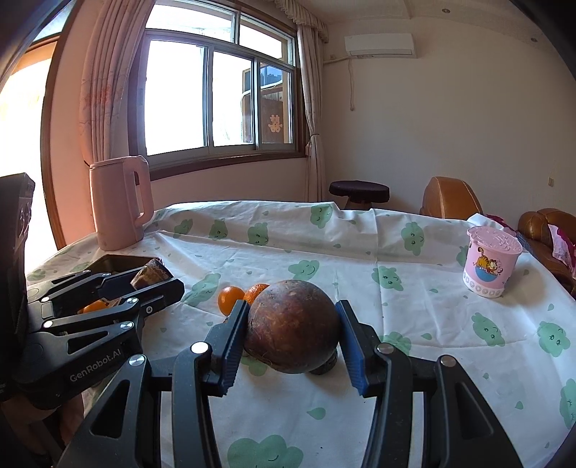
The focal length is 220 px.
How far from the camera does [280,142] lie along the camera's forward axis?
2.11 metres

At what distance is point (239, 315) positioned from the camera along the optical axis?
0.326 ft

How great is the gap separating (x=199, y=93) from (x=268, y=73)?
87.6 cm

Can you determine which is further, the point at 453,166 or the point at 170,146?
the point at 453,166

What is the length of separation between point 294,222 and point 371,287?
0.20 meters

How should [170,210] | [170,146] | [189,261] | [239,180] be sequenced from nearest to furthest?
[189,261]
[170,210]
[170,146]
[239,180]

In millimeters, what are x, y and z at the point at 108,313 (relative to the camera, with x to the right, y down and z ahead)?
(-100, 36, 87)

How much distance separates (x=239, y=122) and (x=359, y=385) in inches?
76.88

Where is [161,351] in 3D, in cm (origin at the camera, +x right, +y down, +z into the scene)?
(-13.4, 10.7, 18.1)

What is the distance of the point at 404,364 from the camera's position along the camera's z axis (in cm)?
6.2

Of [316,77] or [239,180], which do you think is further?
[316,77]

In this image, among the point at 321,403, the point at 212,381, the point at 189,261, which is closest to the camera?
the point at 212,381

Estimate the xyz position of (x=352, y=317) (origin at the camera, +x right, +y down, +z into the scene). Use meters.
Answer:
(0.029, 0.032, 0.097)

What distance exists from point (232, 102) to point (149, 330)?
1834mm

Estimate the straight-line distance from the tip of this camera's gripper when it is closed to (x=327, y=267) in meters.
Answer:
0.21

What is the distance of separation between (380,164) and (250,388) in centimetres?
246.2

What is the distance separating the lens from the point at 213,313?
243 mm

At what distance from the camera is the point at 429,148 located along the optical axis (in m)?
1.79

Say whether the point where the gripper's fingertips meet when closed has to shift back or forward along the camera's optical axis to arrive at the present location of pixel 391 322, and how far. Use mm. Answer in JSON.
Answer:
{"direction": "forward", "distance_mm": 86}

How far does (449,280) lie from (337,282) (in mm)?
186

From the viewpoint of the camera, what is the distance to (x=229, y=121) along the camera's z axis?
1523 mm

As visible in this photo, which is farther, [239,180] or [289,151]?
[289,151]

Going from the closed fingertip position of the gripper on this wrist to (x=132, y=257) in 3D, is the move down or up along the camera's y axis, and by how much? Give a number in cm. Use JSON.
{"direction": "up", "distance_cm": 2.2}

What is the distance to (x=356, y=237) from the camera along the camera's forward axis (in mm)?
366

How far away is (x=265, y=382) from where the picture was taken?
16.2cm

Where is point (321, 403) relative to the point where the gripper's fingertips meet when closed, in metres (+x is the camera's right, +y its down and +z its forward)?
(0.023, 0.086, 0.012)

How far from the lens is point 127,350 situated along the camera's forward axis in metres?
0.08
